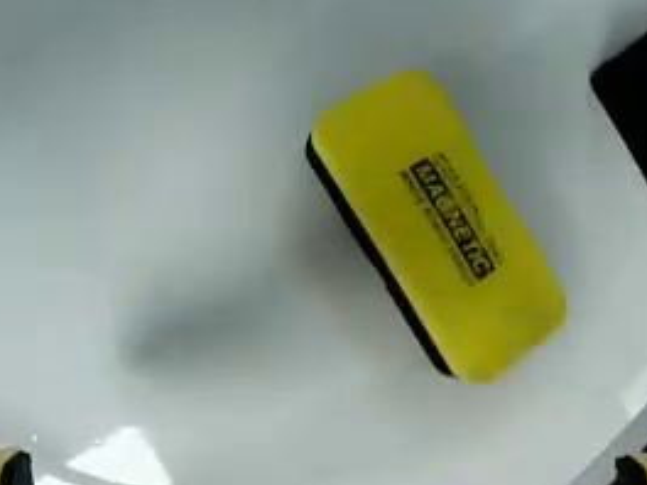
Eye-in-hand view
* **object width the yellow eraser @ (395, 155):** 5 cm
